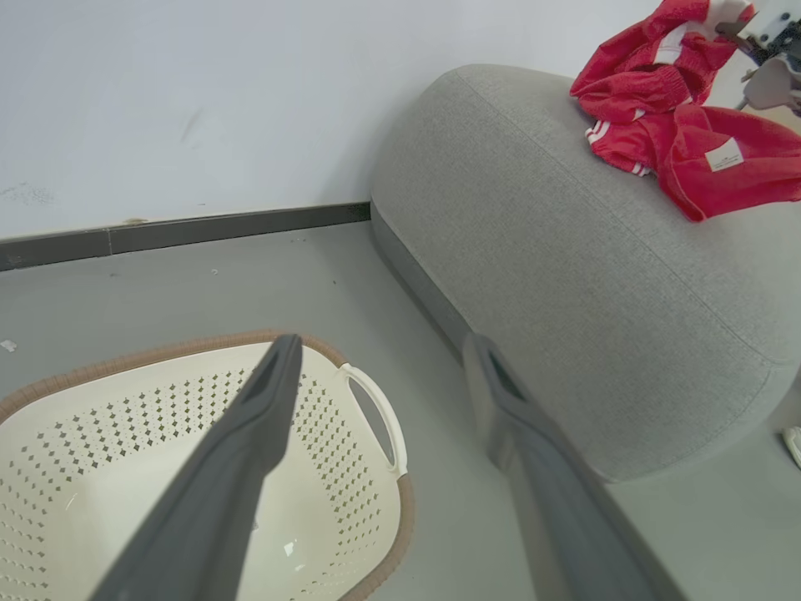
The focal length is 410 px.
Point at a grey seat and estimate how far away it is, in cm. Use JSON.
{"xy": [646, 310], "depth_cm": 38.2}
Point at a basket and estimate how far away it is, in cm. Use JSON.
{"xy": [75, 452], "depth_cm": 33.2}
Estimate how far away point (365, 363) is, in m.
0.58
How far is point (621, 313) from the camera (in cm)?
39.6
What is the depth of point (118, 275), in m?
0.52
